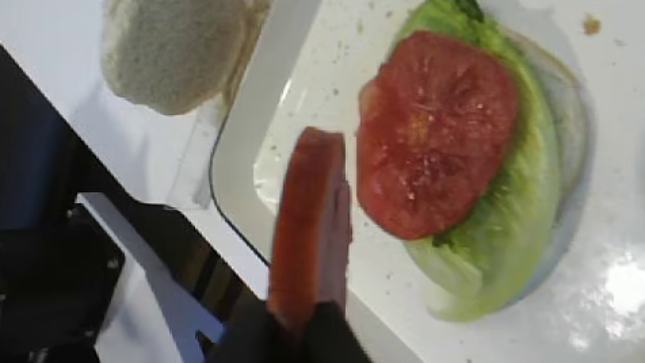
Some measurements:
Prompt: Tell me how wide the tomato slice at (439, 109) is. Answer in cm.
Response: 6 cm

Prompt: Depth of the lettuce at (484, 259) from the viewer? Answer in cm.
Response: 26 cm

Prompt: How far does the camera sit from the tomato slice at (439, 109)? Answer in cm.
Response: 25 cm

